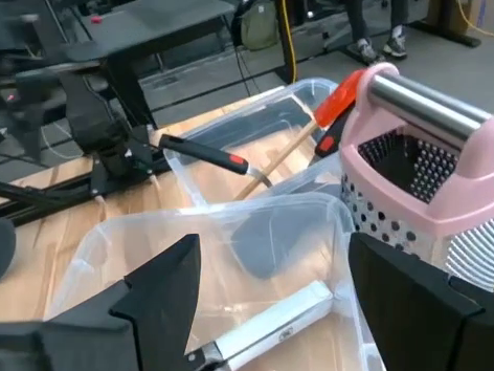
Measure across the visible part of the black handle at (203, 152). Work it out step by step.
Physical span ≈ 12.0 cm
Edges: (161, 138), (247, 168)
Apparent span = √((247 - 161)² + (168 - 138)²) = 91 px
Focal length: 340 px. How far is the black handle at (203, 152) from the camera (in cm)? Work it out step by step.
Depth = focal length × physical span / apparent span = 340 × 12.0 / 91 = 44.8 cm
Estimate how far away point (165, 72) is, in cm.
386.1
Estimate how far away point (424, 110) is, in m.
0.215
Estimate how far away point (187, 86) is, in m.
3.419
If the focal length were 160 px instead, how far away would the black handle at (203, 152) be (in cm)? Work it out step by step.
Depth = focal length × physical span / apparent span = 160 × 12.0 / 91 = 21.1 cm
